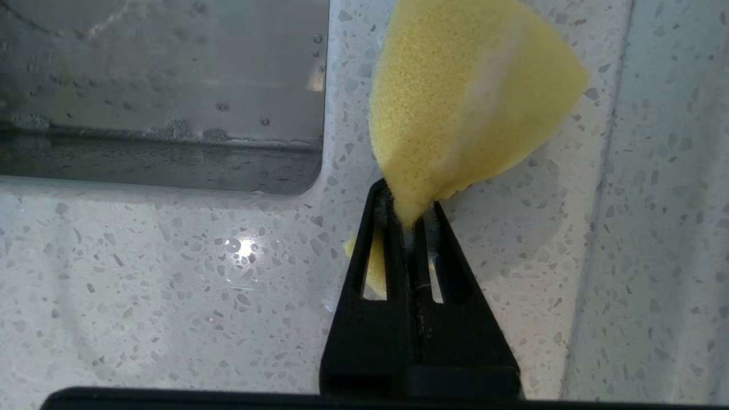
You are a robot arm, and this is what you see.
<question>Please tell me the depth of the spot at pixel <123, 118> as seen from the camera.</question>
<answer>0.331m</answer>
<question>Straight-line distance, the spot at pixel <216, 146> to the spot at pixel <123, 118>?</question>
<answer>0.089m</answer>
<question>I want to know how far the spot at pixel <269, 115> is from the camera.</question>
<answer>0.327m</answer>
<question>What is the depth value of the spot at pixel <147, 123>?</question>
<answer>0.332m</answer>
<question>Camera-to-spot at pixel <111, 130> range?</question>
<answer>0.333m</answer>
